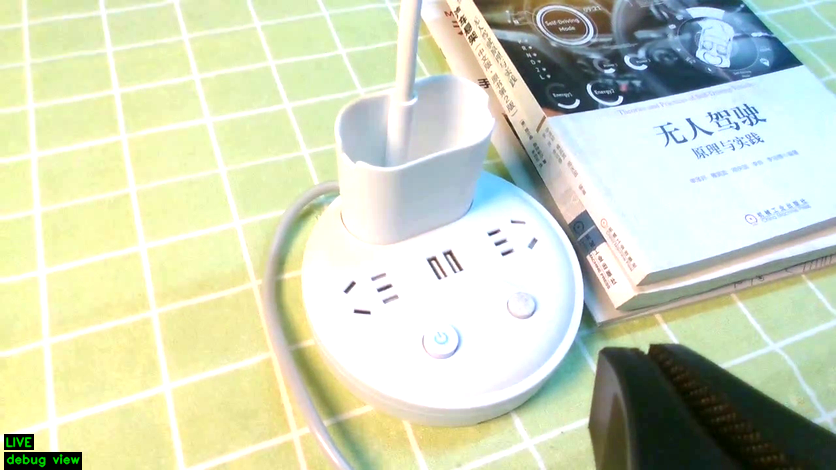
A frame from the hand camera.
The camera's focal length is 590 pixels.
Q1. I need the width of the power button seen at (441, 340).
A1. Roughly 0.6in

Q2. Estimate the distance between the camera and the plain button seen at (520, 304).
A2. Roughly 10.7in

